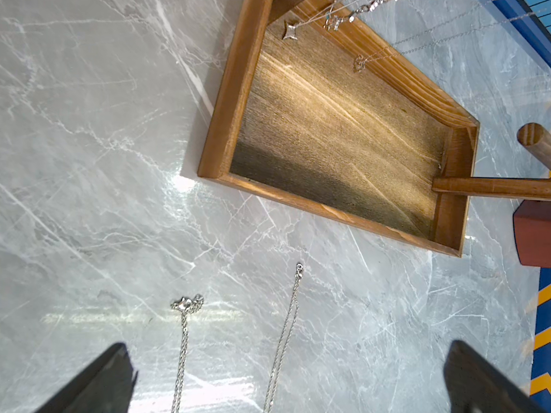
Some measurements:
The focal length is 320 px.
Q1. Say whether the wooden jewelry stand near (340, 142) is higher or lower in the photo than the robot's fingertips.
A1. In the photo, the wooden jewelry stand near (340, 142) appears higher than the robot's fingertips.

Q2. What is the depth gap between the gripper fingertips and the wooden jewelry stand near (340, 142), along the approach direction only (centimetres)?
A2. 22 cm or so.

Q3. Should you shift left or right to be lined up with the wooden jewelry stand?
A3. Right for the wooden jewelry stand.

